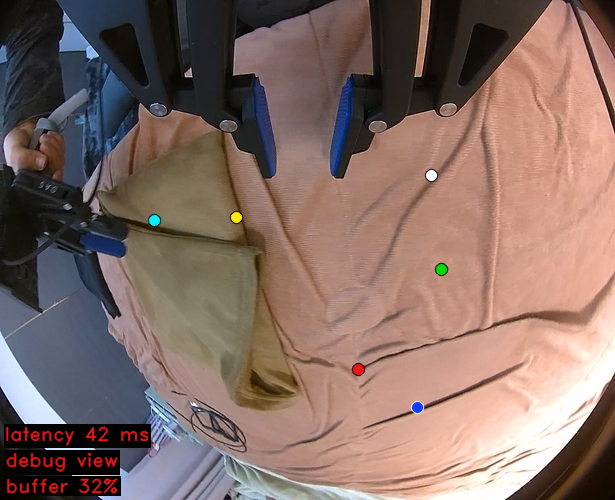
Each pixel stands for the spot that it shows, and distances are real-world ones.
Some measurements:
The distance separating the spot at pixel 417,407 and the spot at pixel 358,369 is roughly 11.1 centimeters.
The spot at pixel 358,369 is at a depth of 21.3 centimeters.
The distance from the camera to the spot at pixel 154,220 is 22.1 centimeters.
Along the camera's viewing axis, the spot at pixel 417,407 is 20.7 centimeters out.
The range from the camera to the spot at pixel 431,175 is 13.2 centimeters.
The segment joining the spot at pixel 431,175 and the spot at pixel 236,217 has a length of 15.2 centimeters.
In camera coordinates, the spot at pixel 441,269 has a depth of 14.9 centimeters.
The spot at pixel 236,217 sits 19.2 centimeters from the camera.
